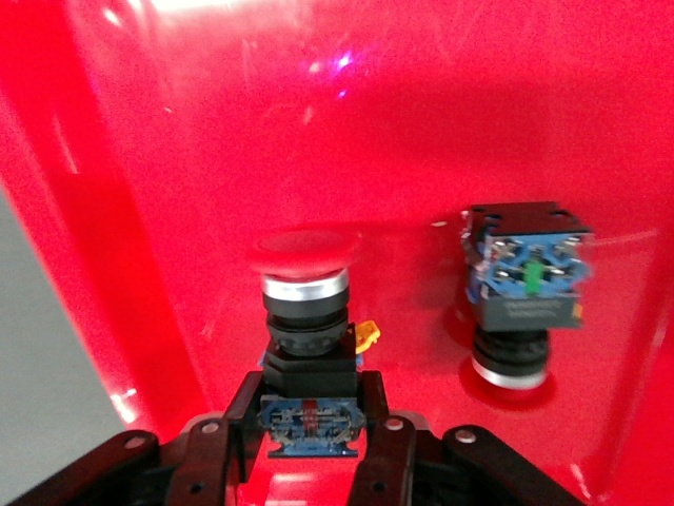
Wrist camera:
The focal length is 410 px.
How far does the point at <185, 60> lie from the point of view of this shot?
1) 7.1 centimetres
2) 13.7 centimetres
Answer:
2
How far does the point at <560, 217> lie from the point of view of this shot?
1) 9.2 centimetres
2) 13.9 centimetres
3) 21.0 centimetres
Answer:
2
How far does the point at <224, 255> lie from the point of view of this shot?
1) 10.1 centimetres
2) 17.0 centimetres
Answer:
2
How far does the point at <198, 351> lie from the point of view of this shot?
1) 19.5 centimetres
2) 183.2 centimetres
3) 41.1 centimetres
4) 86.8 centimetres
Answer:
1
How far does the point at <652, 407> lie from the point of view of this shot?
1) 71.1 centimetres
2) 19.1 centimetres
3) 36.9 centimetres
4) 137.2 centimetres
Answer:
2
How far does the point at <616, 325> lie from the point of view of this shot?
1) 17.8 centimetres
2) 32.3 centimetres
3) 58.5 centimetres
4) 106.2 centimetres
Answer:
1
